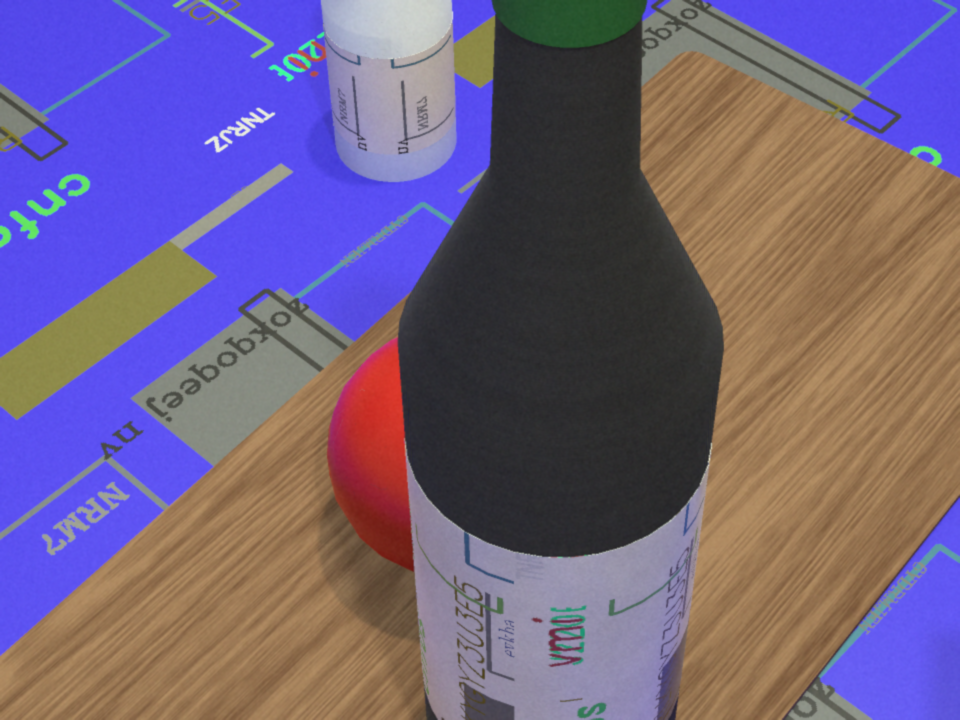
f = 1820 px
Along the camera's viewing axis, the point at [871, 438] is 0.637 m out.
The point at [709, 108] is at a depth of 0.751 m.
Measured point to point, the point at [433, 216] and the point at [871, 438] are 0.194 m apart.
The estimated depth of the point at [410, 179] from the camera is 0.730 m.
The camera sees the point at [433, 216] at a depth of 0.716 m.
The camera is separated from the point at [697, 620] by 0.590 m.
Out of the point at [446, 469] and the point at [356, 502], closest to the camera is the point at [446, 469].
